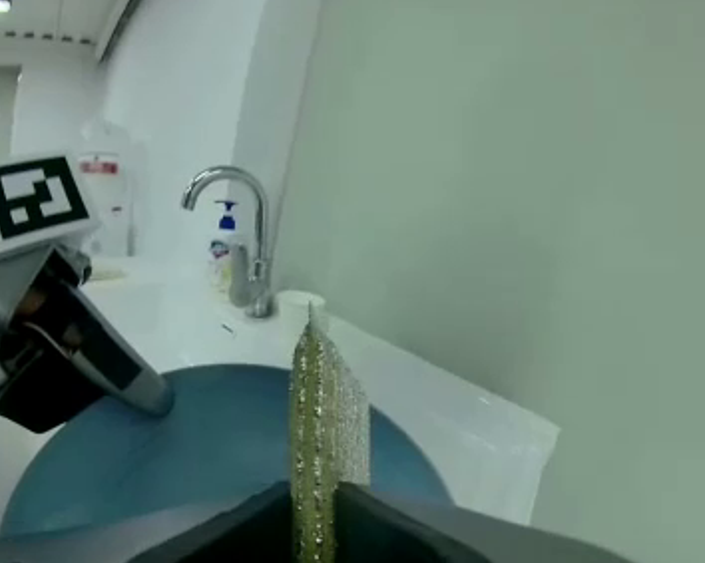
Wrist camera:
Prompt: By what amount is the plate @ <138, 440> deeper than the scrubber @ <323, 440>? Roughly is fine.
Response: roughly 58 millimeters

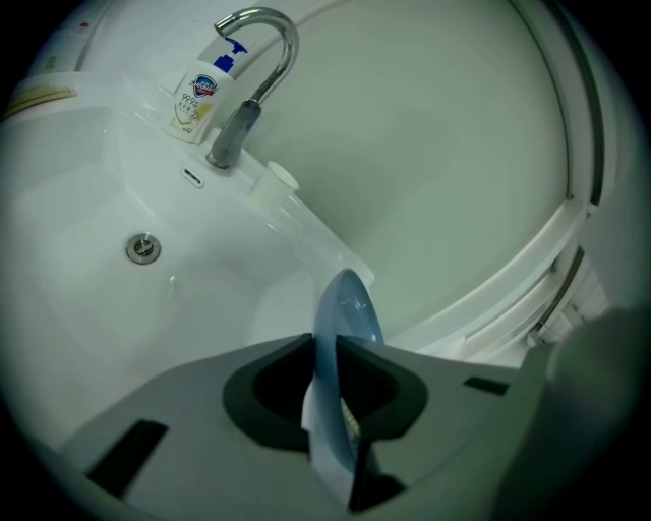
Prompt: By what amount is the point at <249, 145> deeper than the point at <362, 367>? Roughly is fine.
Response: roughly 301 millimeters

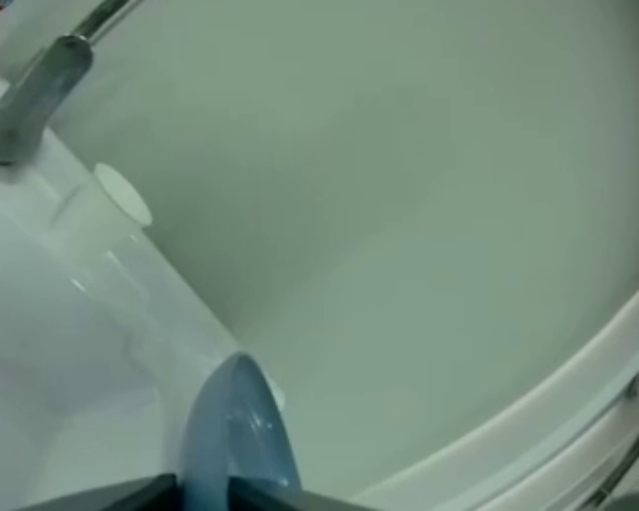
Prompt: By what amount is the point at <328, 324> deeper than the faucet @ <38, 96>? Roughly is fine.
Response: roughly 469 millimeters

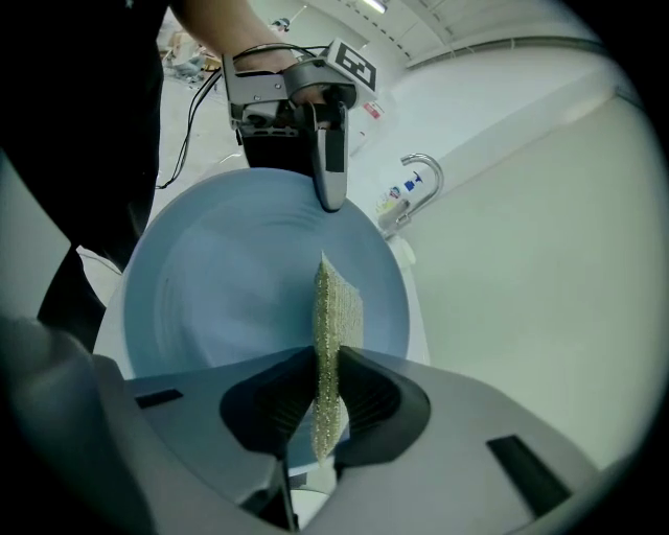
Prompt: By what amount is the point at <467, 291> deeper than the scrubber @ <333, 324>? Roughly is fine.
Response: roughly 292 millimeters

